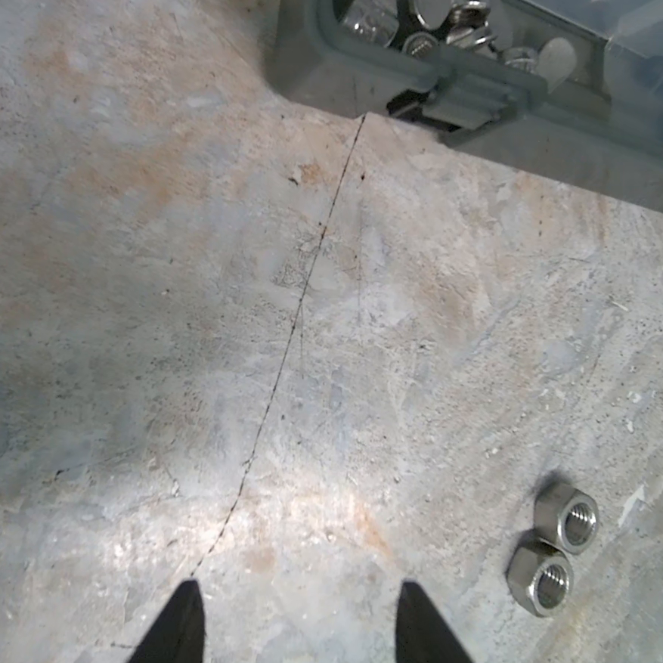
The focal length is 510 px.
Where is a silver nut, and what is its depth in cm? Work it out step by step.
Pixel: (537, 576)
Opposite edges: (511, 560), (567, 596)
Size in the image = sqrt((567 - 511)^2 + (596 - 560)^2) = 67 px
Real size ≈ 2.7 cm
Depth = focal length * real size / size in the image = 510 * 2.7 / 67 = 20.6 cm
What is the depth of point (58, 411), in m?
0.148
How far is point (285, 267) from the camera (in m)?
0.173
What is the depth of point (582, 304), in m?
0.225
